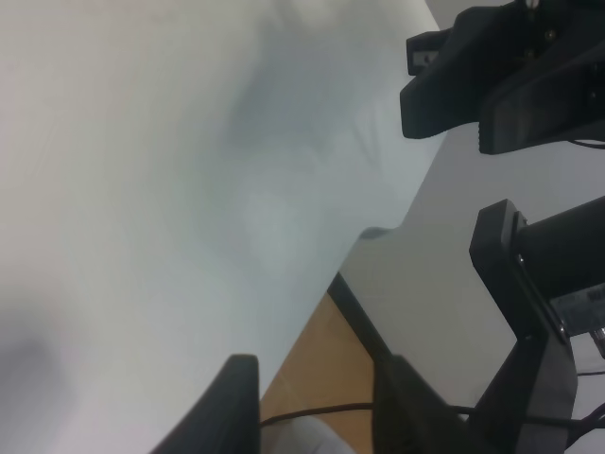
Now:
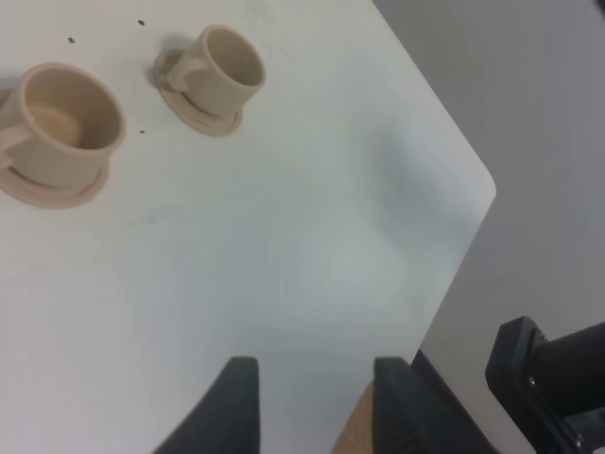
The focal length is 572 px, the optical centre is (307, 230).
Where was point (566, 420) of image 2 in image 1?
[551, 302]
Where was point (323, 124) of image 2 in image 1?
out of view
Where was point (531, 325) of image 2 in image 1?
[514, 209]
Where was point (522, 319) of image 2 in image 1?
[505, 202]
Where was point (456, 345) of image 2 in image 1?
[385, 283]
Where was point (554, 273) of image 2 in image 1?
hidden
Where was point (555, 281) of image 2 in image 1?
hidden
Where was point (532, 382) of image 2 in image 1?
[521, 259]
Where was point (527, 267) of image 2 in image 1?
[464, 202]
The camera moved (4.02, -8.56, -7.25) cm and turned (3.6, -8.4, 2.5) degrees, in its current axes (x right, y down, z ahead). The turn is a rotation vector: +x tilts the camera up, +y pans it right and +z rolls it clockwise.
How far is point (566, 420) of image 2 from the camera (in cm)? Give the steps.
In image 1: (551, 302)
Lens distortion: small
Corrected for the turn = (551, 302) rotated by (-3.6, 8.4, -2.5) degrees = (665, 332)
Shift in x = 665 - 566 = 99 px
Pixels from centre = 665 - 307 = 358 px
Depth = (focal length * move right - pixels from centre * move ahead) / shift = (572 * 4.02 - 358 * (-7.25)) / 99 = (2299.44 - (-2595.5)) / 99 = 4894.94 / 99 = 49.4 cm
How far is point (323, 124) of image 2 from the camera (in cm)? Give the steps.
In image 1: out of view, so can't triangulate
Depth by eye ~ 50.8 cm
